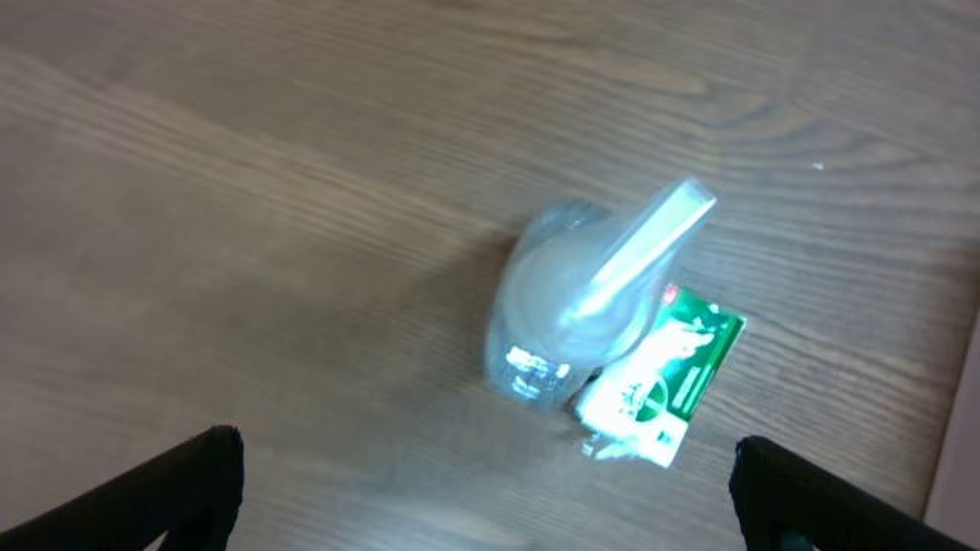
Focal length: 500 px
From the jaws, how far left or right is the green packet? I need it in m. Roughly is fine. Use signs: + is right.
0.07

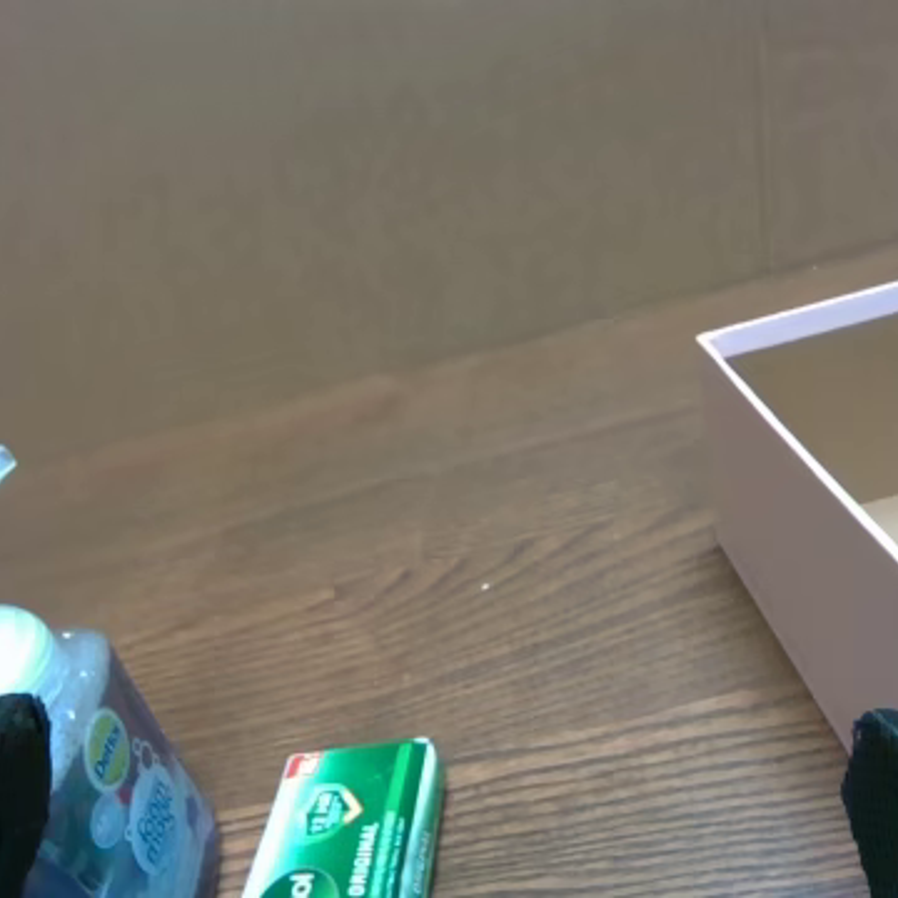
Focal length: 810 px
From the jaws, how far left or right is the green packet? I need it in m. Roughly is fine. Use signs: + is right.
-0.03

